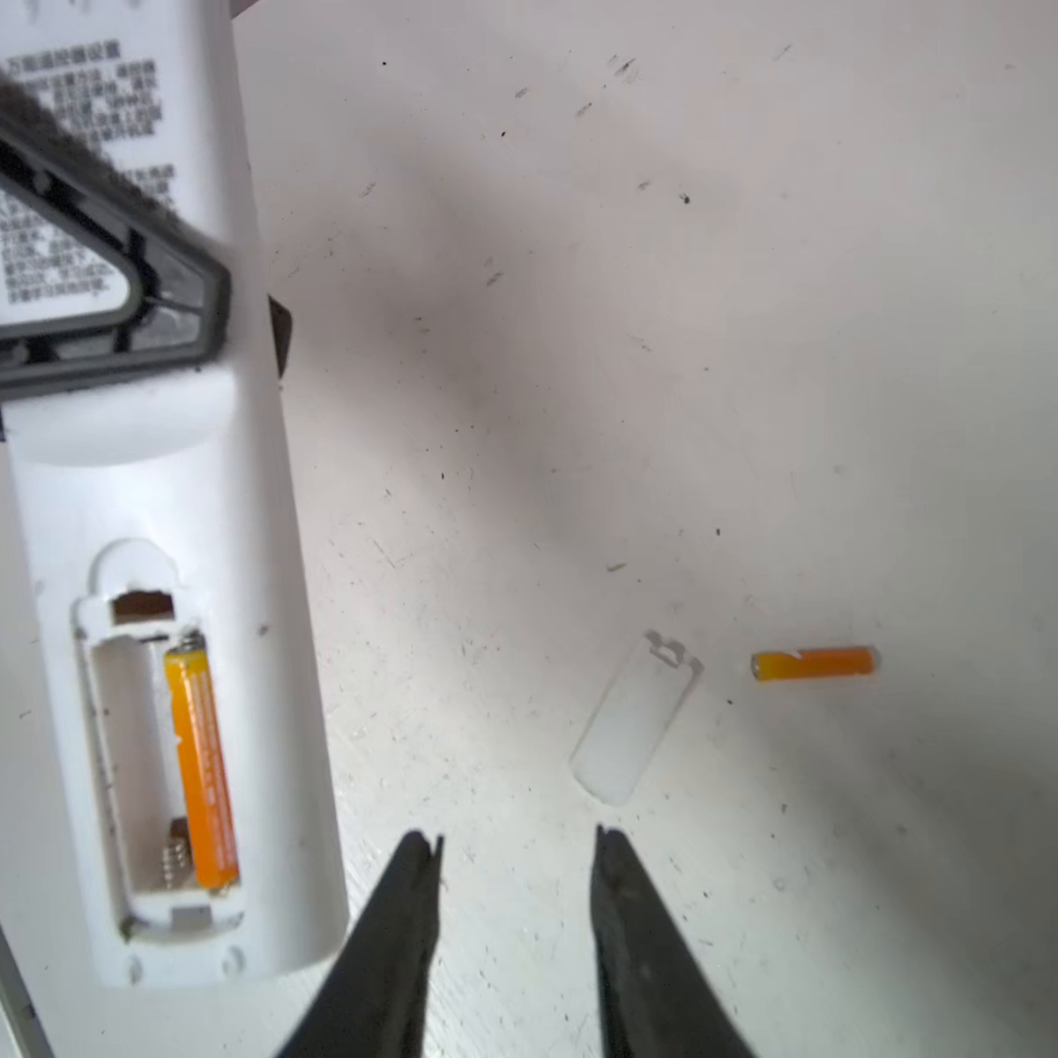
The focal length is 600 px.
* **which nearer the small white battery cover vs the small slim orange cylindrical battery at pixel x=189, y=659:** the small slim orange cylindrical battery
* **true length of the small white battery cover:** 6.5 cm
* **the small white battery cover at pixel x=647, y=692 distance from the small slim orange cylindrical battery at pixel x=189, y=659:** 17.6 cm
